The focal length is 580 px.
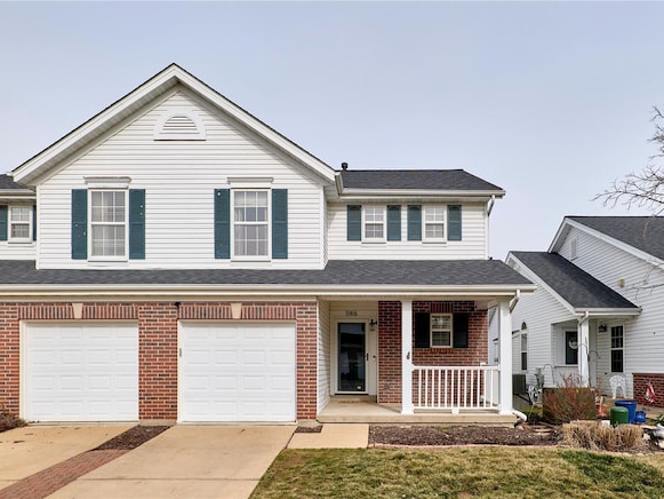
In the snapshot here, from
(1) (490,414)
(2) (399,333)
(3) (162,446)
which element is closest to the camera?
(3) (162,446)

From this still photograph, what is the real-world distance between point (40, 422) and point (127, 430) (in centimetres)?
228

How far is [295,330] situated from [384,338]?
3.02m

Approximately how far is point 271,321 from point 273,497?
5.60 m

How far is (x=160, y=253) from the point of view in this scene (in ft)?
44.9

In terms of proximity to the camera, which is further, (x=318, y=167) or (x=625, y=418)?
(x=318, y=167)

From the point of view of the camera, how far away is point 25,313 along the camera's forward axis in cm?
1300

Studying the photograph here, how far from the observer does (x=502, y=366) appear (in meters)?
12.8

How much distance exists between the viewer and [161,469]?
9.07 m

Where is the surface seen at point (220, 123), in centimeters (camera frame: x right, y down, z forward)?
(-268, -302, 1389)

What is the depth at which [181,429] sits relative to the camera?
1217cm

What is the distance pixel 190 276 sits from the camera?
13135mm

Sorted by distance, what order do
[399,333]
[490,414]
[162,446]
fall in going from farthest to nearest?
[399,333] > [490,414] > [162,446]

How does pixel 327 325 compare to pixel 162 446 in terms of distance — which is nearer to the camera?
pixel 162 446

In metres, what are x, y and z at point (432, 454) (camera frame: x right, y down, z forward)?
(1.62, 3.31, 9.33)

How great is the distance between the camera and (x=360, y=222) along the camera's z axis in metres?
15.6

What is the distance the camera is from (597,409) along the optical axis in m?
12.8

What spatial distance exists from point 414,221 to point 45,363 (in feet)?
31.4

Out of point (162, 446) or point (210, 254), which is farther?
point (210, 254)

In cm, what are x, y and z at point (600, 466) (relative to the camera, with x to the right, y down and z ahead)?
(410, 330, 878)

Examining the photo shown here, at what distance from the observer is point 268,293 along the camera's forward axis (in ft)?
41.7

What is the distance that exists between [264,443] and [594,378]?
1365 cm

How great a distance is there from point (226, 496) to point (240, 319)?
5.52m
